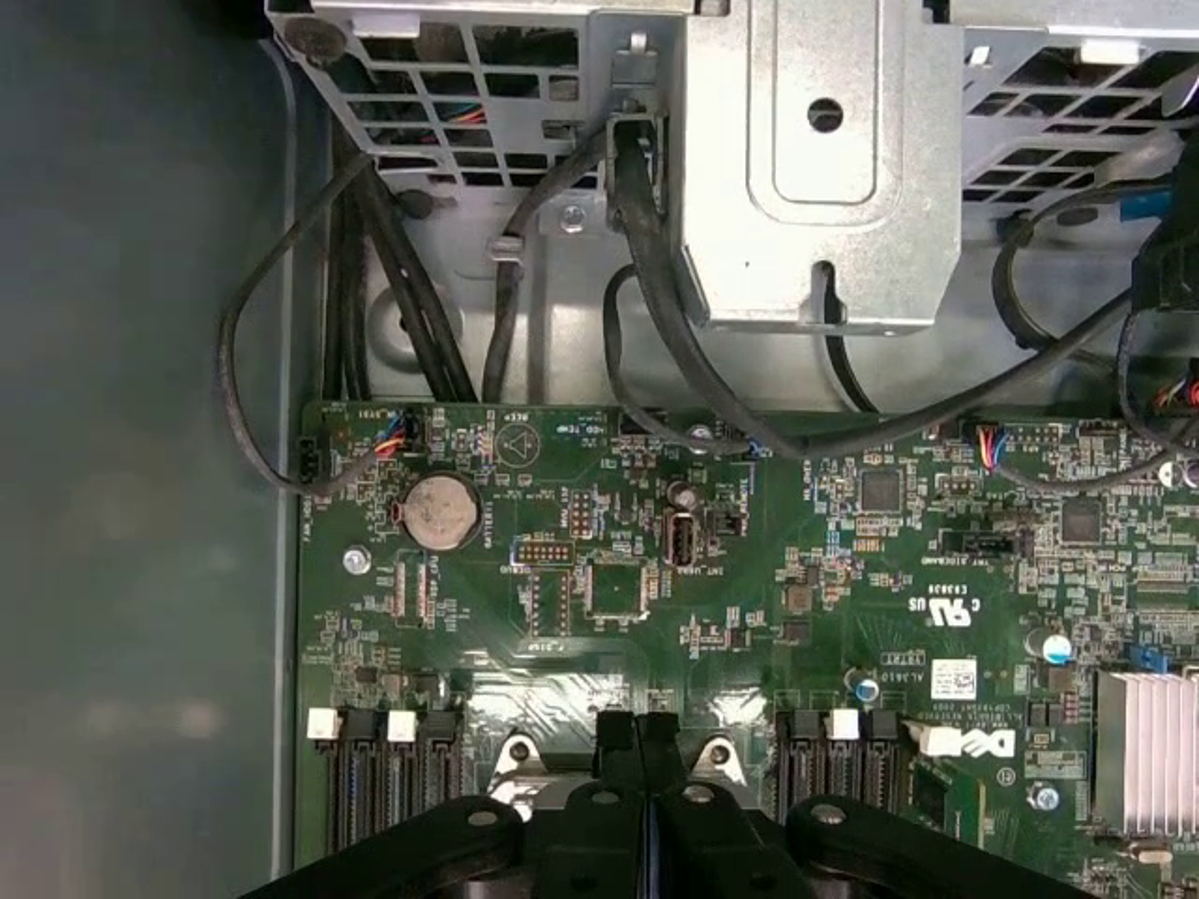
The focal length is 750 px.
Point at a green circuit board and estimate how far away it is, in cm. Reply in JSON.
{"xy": [634, 572], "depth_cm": 20.8}
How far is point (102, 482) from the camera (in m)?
0.125
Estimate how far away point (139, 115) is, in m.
0.133
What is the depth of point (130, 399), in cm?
13.2
